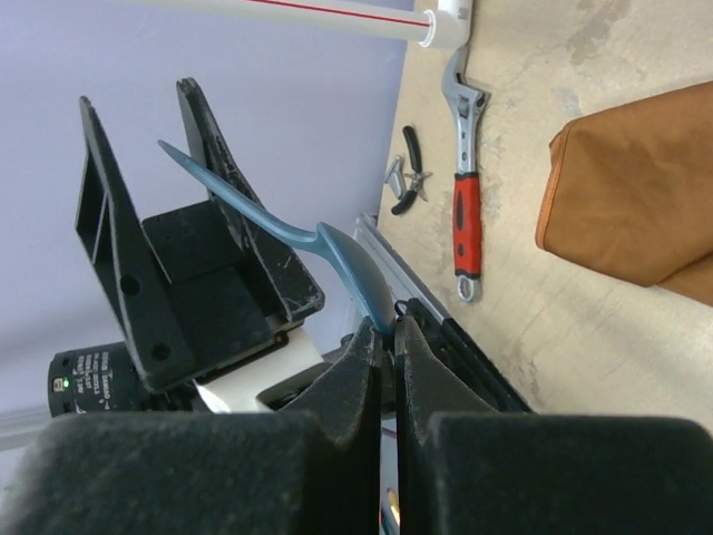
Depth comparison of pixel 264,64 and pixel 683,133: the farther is pixel 264,64.
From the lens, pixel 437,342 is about fifty-five centimetres away.
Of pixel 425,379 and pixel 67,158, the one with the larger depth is pixel 67,158.
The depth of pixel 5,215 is fifty-eight centimetres.
